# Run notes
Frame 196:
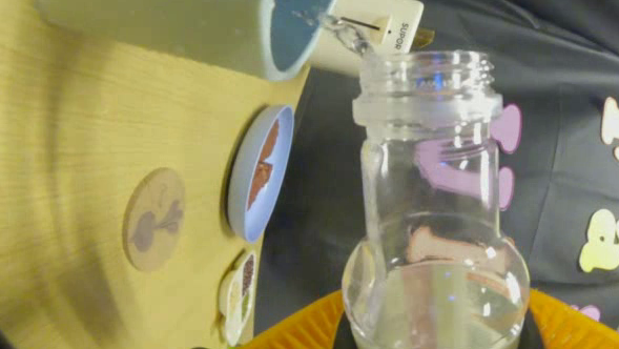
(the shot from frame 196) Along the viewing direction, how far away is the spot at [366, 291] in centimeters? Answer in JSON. {"value_cm": 10.3}
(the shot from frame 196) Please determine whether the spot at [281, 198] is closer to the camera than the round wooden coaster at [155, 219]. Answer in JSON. {"value": false}
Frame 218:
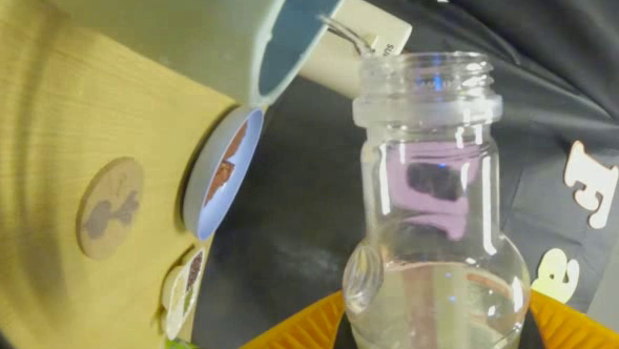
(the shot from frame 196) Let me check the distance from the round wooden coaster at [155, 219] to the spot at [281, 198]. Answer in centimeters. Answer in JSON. {"value_cm": 59.1}
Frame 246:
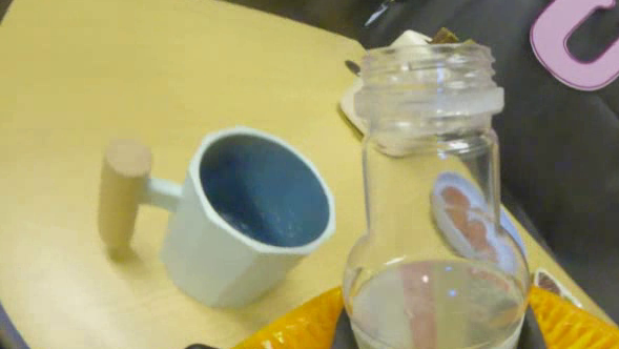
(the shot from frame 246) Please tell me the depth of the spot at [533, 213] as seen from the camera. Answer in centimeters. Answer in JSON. {"value_cm": 69.9}
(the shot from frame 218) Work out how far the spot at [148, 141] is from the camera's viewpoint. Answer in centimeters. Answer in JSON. {"value_cm": 25.9}
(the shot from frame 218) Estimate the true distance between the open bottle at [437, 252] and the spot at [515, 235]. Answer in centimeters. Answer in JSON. {"value_cm": 102.7}
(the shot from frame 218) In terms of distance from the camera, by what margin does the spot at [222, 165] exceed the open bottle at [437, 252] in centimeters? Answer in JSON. {"value_cm": 34.3}
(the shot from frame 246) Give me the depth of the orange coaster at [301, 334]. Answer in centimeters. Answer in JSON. {"value_cm": 11.1}
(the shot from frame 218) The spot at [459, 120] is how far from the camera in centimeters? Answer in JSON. {"value_cm": 7.8}
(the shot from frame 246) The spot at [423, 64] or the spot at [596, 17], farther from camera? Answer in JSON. {"value": "spot at [596, 17]"}
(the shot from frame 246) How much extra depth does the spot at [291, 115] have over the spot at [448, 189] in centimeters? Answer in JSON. {"value_cm": 36.9}
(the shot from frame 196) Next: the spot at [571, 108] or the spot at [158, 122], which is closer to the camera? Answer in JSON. {"value": "spot at [158, 122]"}
